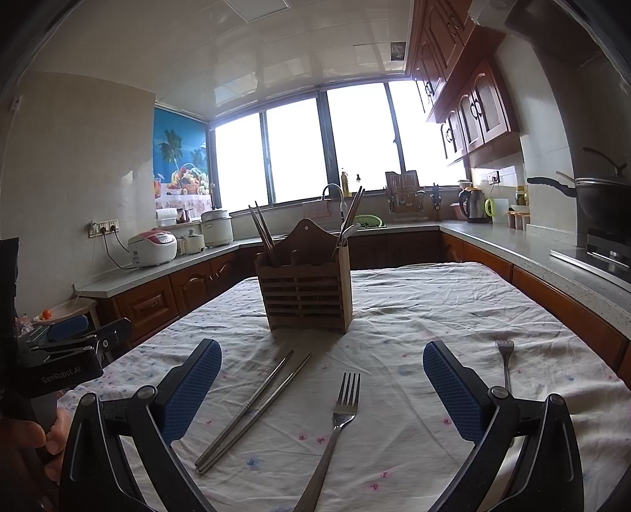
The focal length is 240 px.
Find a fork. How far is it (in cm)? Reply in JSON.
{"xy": [345, 411], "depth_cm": 21.6}
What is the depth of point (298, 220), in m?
2.179
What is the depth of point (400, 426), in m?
0.182
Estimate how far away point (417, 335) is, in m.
0.337
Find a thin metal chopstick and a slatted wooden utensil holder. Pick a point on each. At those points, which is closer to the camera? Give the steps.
Thin metal chopstick: at (213, 461), depth ~ 15.2 cm
Slatted wooden utensil holder: at (305, 292), depth ~ 38.8 cm
Depths: 15.2 < 38.8
Closer to the camera: thin metal chopstick
